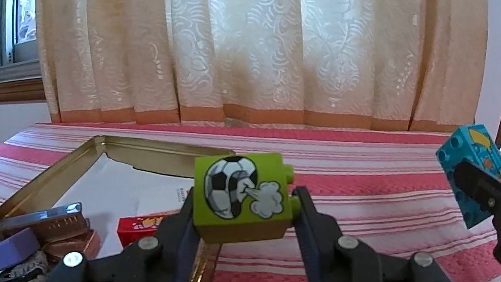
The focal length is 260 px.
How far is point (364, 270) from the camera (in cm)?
6.1
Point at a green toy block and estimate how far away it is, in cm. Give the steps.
Pixel: (242, 200)
Edges: (194, 201), (288, 195)
Span in pixels = sqrt((288 - 194)**2 + (201 - 195)**2) = 94 px
True span ~ 3.7 cm
Distance from the camera = focal length * true span / span in pixels = 260 * 3.7 / 94 = 10.2 cm
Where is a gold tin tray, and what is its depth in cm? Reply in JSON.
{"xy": [133, 149], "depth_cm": 31.7}
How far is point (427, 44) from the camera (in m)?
0.437
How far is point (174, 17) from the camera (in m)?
0.411
